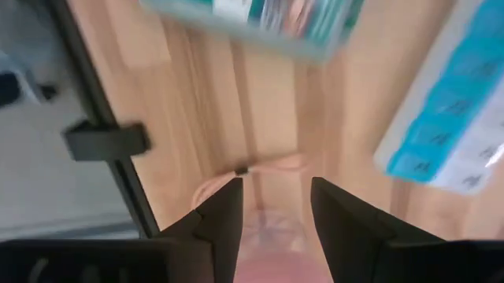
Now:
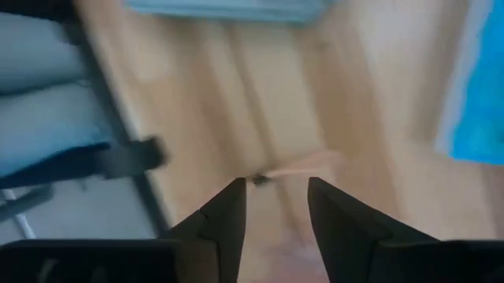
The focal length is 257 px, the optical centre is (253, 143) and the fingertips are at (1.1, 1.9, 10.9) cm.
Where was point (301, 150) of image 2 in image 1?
[278, 152]
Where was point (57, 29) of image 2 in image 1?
out of view
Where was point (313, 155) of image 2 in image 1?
[287, 157]
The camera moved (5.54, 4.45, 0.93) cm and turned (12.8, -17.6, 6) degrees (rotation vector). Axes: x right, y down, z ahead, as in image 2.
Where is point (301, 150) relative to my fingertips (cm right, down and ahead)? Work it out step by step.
Same point in image 1: (278, 152)
Lens distortion: small
With the camera's turn undone = (278, 152) rotated by (-12.8, 17.6, -6) degrees = (370, 207)
Parallax in x = 370 - 301 = 69 px
Pixels from centre = 370 - 253 = 117 px
Depth = (focal length * move right - pixels from centre * move ahead) / parallax = (257 * 5.54 - 117 * 0.93) / 69 = (1423.78 - 108.81) / 69 = 1314.97 / 69 = 19.1 cm
Right of the camera = (x - centre x) * depth / focal length = (301 - 253) * 19.1 / 257 = 3.6 cm
Down from the camera = (y - centre y) * depth / focal length = (150 - 143) * 19.1 / 257 = 0.5 cm
From the fingertips = (right, down, depth) - fingertips = (3.6, 0.5, 19.1) - (1.1, 1.9, 10.9) = (2.5, -1.4, 8.2) cm
Between the fingers? no
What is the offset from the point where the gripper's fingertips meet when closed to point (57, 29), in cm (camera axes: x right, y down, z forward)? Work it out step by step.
Same point in image 1: out of view, so can't triangulate
Depth ~ 19.2 cm
Right of the camera ~ -14.8 cm
Down from the camera ~ -8.6 cm
From the fingertips = (right, down, depth) - fingertips = (-14.8, -8.6, 19.2) - (1.1, 1.9, 10.9) = (-15.9, -10.5, 8.3) cm
Between the fingers? no
